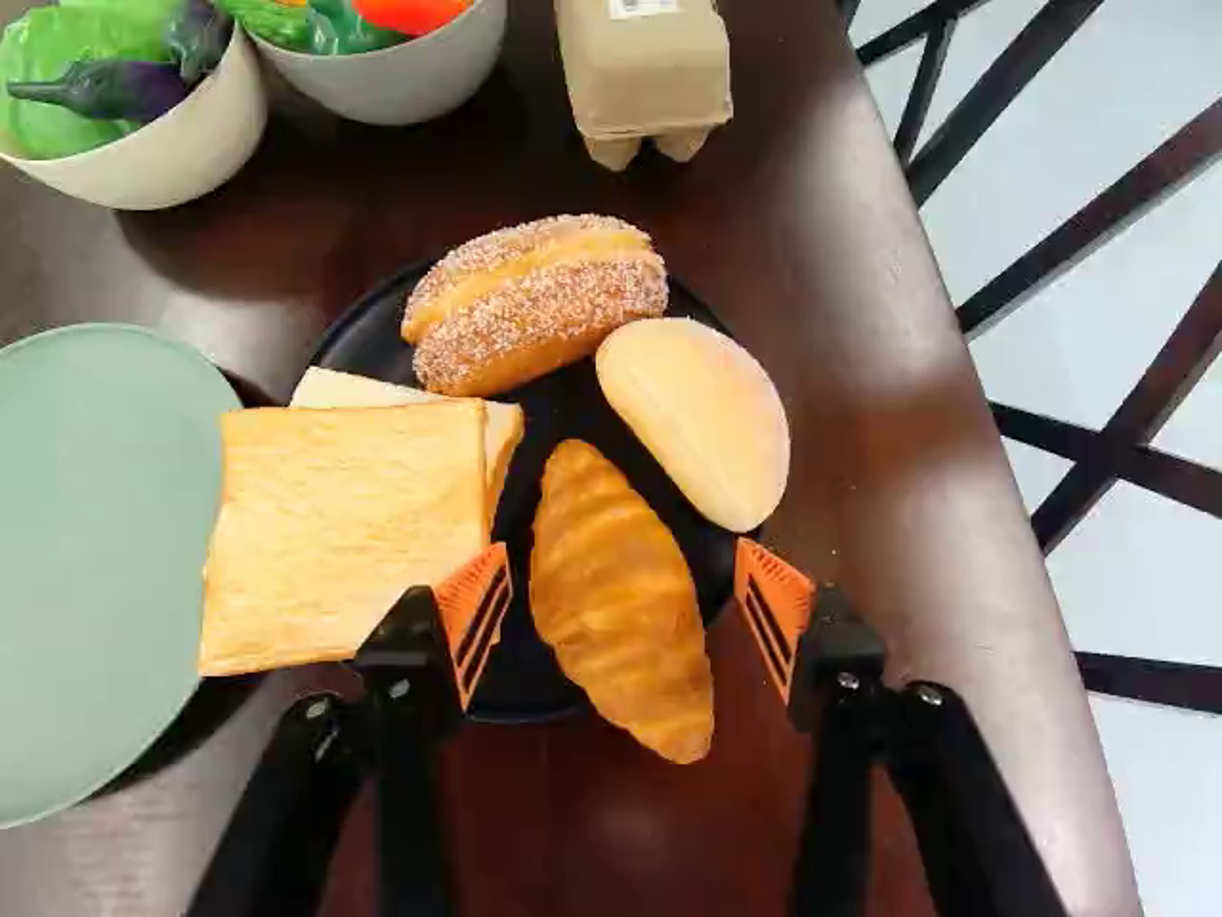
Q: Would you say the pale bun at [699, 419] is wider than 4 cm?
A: yes
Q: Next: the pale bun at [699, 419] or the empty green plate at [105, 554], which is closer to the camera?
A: the pale bun
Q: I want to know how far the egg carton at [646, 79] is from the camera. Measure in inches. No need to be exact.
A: around 10 in
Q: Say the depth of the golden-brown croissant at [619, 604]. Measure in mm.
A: around 172 mm
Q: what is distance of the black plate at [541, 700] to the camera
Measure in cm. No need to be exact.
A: around 21 cm
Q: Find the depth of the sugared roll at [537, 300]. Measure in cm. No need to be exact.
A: around 21 cm
